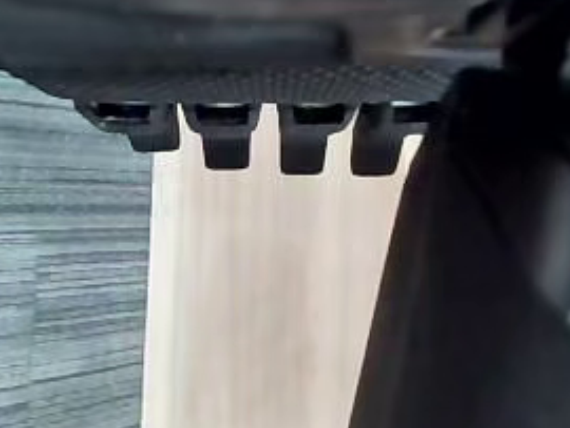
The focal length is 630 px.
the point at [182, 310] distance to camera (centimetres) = 61.4
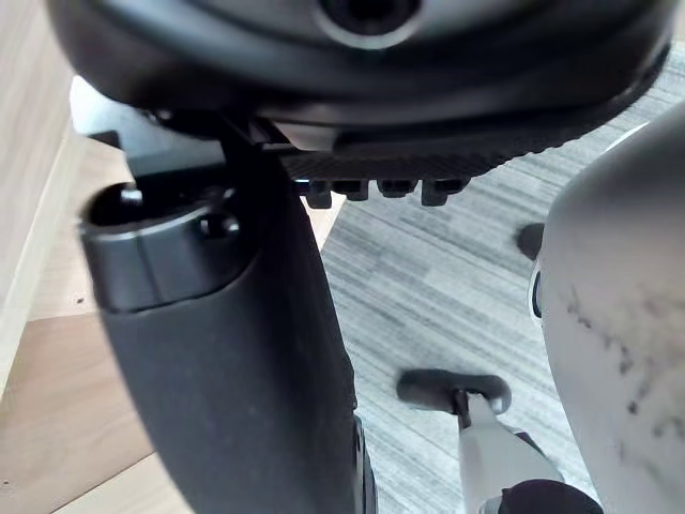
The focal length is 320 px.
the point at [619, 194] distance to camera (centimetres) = 12.7
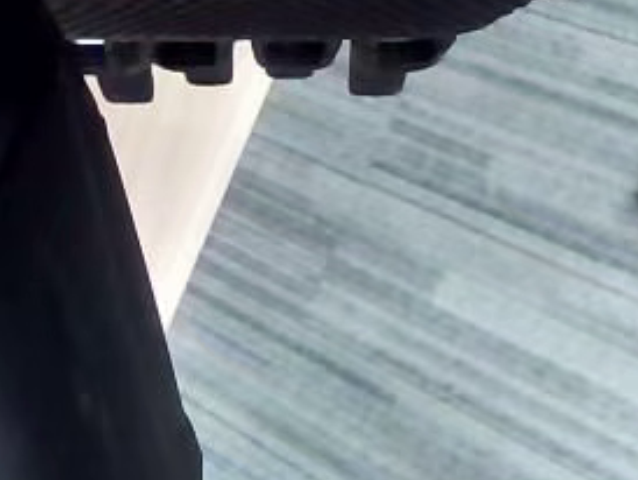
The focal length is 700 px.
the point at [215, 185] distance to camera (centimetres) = 65.1
